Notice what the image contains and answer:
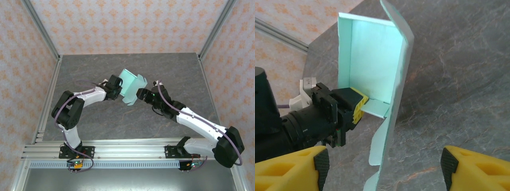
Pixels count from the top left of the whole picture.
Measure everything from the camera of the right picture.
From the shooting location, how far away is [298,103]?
11.40 inches

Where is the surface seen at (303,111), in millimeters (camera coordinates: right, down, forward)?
(-117, 24, 223)

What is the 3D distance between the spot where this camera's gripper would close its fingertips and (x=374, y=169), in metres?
0.243

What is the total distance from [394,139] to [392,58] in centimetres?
15.3

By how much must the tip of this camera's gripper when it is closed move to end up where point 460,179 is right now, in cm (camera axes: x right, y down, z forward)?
(3.5, 0.4, -2.2)

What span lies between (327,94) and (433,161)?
19.2 cm

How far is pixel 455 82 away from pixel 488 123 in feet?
0.256

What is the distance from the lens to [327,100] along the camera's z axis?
0.217 meters

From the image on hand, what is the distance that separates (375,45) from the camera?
25.9 centimetres

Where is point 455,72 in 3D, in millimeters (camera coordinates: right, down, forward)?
(118, -35, 258)

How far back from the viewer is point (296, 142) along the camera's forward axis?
0.197 metres

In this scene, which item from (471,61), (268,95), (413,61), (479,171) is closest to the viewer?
(479,171)

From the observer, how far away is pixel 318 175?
81 millimetres

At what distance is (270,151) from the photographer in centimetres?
17.7

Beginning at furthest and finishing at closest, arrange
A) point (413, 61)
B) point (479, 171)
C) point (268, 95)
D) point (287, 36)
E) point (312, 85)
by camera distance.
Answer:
1. point (287, 36)
2. point (413, 61)
3. point (312, 85)
4. point (268, 95)
5. point (479, 171)

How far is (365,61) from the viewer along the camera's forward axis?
27.9cm

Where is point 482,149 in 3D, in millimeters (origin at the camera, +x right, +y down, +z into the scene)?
(132, 73, 206)

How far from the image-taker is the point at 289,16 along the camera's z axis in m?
0.621

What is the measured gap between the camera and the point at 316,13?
1.969 ft

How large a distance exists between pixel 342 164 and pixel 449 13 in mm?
398

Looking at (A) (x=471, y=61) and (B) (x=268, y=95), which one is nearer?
(B) (x=268, y=95)

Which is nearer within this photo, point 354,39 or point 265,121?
point 265,121

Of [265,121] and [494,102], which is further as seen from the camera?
[494,102]

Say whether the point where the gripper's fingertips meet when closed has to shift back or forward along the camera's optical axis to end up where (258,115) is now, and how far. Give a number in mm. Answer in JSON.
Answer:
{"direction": "forward", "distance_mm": 65}

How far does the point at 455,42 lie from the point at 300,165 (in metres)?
0.290

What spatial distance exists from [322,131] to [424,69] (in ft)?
0.683

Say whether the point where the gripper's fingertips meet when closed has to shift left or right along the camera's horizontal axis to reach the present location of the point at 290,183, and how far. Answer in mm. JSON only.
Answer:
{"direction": "left", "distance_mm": 36}
